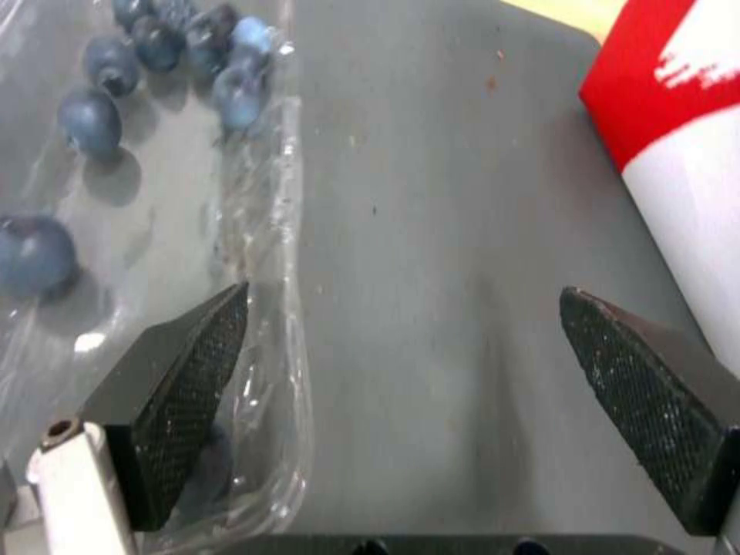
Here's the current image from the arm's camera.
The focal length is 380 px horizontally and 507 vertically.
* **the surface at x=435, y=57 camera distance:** 230 mm
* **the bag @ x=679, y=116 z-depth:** 177 mm
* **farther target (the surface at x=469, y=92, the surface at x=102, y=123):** the surface at x=469, y=92
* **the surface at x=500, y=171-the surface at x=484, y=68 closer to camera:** the surface at x=500, y=171
